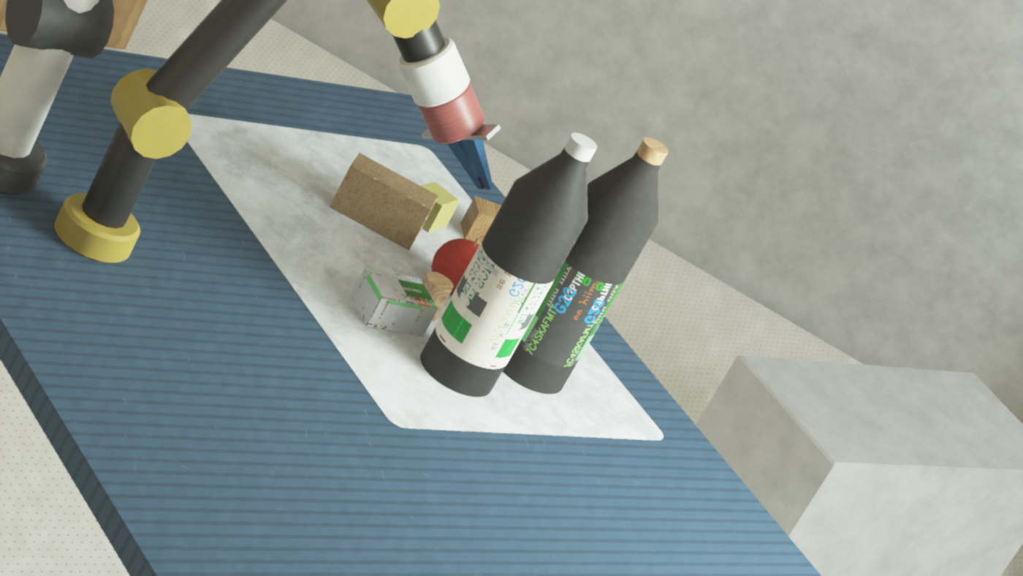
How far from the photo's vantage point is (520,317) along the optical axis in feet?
9.593

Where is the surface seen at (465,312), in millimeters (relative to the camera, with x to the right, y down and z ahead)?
(-49, 26, 2926)

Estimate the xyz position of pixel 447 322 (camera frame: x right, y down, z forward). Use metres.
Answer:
(-0.069, 0.037, 2.946)

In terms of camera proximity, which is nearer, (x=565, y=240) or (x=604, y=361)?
(x=565, y=240)

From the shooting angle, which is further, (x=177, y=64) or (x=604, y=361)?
(x=604, y=361)

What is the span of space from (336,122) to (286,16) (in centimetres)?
255.7

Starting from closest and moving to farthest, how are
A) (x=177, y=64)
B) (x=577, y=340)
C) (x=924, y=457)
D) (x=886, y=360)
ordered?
(x=177, y=64)
(x=577, y=340)
(x=924, y=457)
(x=886, y=360)

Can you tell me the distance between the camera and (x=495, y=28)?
228.31 inches

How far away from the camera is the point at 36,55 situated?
2.806 metres

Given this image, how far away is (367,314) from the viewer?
299.0 cm

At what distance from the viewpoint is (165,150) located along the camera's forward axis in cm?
279.0

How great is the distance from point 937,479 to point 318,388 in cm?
166.8

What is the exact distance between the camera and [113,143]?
2.803 metres

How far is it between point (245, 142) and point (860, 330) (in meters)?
2.816

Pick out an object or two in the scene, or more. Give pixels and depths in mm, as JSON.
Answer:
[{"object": "bottle", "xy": [591, 271], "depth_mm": 2973}]

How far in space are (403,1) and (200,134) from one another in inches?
15.87

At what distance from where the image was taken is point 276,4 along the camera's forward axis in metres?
2.751

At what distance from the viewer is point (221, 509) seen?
8.404 ft
